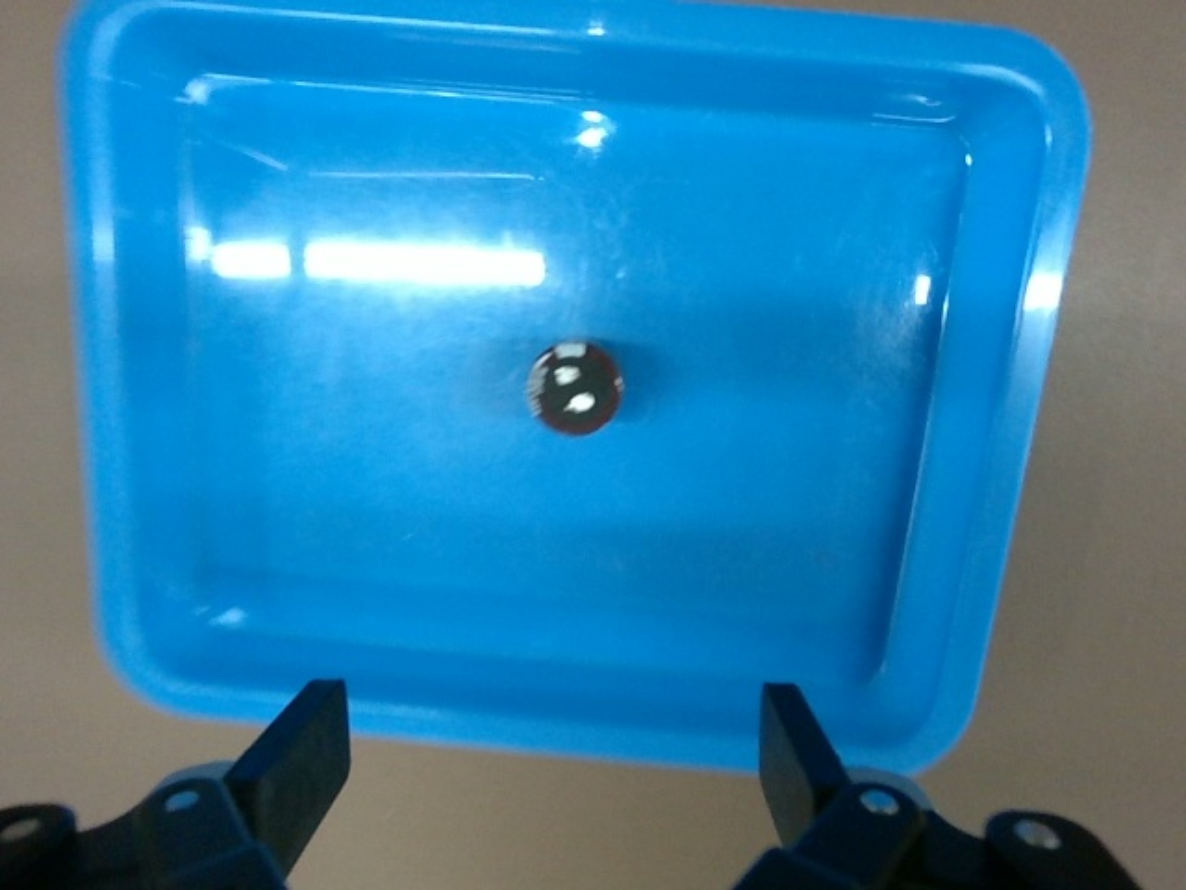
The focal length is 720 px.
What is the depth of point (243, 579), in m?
0.296
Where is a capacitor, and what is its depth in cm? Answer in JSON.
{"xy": [577, 388], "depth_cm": 22.9}
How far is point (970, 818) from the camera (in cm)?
31.1
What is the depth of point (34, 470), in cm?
28.9
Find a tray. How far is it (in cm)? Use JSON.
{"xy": [336, 483], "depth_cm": 28.7}
